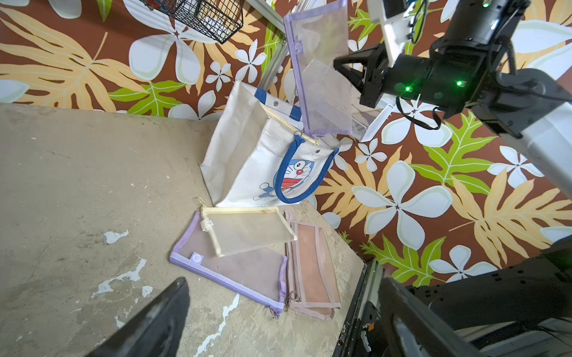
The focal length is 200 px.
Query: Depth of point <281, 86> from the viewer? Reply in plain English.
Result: The camera is separated from point <281, 86> by 81.3 centimeters.
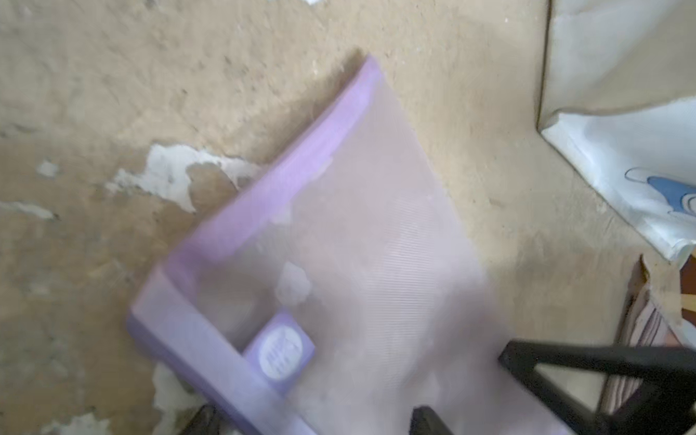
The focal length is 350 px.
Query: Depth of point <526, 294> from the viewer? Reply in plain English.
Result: The camera is separated from point <526, 294> by 21.2 centimeters.
